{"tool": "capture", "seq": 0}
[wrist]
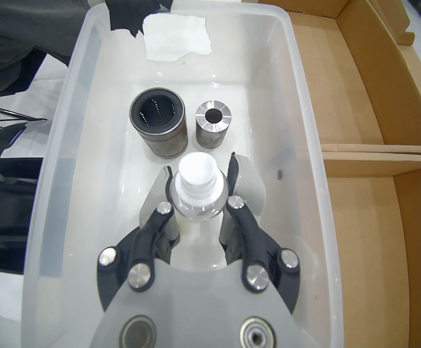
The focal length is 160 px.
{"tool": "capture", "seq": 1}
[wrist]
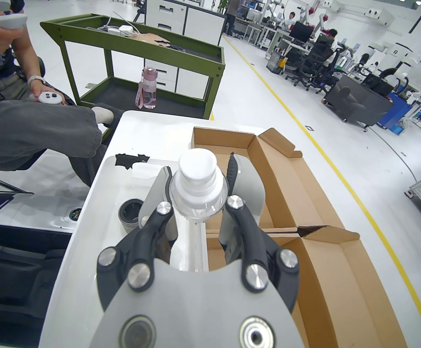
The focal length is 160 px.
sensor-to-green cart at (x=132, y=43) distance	55.8 cm.
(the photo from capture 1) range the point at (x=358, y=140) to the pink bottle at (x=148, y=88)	341.4 cm.
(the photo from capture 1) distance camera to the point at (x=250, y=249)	6.6 cm.
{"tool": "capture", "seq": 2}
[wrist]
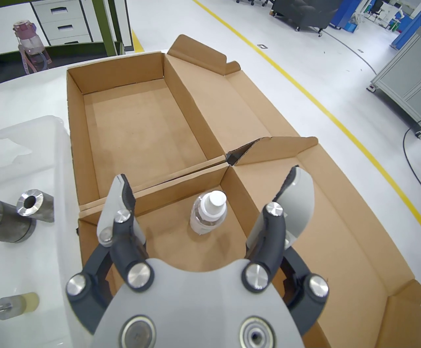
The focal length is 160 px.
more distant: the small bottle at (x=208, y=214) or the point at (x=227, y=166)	The point at (x=227, y=166).
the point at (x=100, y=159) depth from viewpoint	29.3 cm.
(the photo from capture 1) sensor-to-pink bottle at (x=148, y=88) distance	86.0 cm.
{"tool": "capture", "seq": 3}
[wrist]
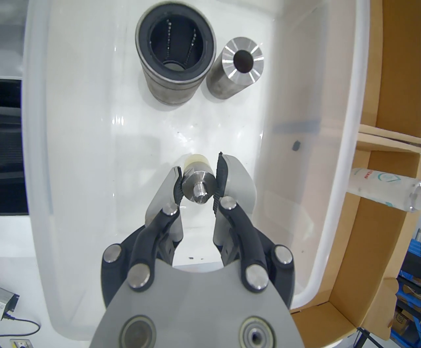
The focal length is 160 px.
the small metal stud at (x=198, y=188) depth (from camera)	10.8 cm.
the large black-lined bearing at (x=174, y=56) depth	14.1 cm.
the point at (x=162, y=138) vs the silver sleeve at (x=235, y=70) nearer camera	The silver sleeve at (x=235, y=70).
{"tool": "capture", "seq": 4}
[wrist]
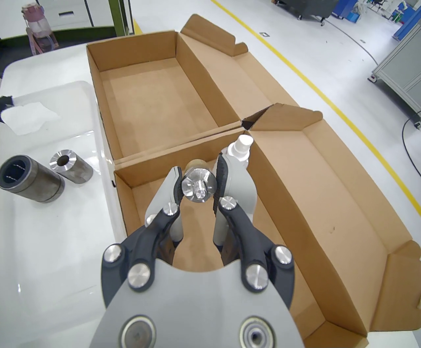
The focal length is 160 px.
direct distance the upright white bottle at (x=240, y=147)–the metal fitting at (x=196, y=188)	7.7 cm.
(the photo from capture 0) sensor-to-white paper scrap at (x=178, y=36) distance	16.9 cm.
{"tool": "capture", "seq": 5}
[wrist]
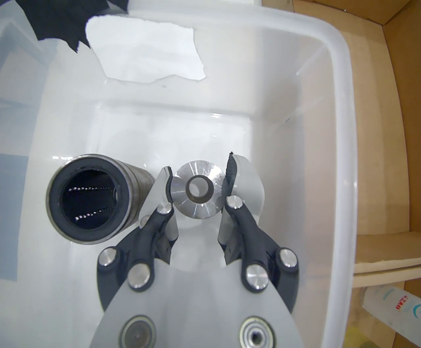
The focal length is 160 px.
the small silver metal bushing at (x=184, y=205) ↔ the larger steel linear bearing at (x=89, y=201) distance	6.3 cm.
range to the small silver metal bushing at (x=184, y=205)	10.7 cm.
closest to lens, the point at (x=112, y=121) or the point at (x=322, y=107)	The point at (x=322, y=107).
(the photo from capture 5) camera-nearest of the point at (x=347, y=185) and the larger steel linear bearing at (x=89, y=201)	The point at (x=347, y=185).
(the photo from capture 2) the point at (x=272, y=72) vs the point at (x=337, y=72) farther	The point at (x=337, y=72).
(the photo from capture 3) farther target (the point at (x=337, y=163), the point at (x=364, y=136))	The point at (x=364, y=136).
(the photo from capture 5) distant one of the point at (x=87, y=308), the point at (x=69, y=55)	The point at (x=87, y=308).
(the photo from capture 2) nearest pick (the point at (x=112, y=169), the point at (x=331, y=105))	The point at (x=112, y=169).
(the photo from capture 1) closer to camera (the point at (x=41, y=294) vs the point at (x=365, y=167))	The point at (x=41, y=294).
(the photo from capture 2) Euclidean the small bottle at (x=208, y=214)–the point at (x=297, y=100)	177.7 cm.
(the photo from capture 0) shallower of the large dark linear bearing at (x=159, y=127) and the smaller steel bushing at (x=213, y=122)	The large dark linear bearing.
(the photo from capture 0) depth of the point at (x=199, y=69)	21.2 cm.
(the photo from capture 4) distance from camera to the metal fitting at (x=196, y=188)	11.2 cm.
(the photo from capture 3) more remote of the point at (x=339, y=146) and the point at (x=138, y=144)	The point at (x=138, y=144).
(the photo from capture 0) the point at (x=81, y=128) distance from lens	13.3 cm.
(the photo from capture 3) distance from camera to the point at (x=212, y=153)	18.8 cm.
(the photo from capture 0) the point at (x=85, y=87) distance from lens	13.4 cm.
